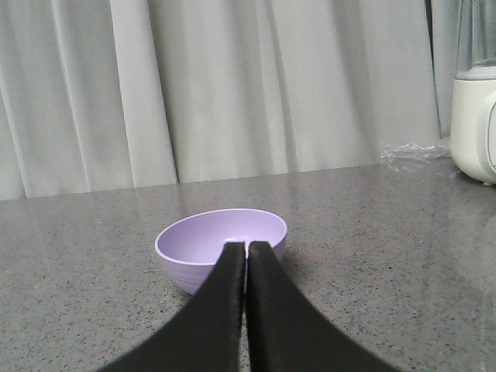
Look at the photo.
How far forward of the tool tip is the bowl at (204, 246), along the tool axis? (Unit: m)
About 0.277 metres.
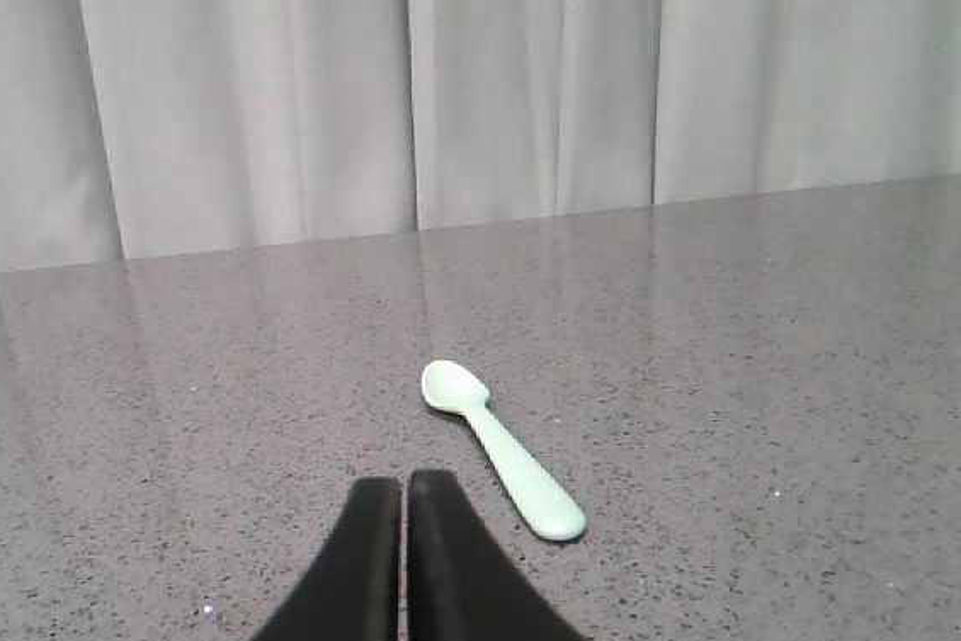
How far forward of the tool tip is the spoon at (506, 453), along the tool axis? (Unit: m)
About 0.224 metres.
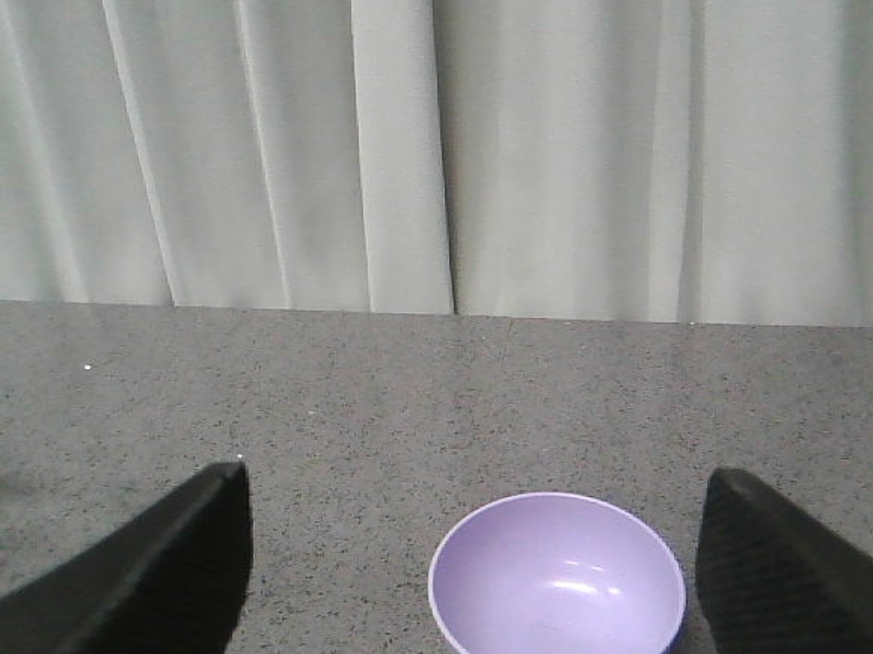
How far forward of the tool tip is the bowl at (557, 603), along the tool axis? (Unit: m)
About 0.247 metres.
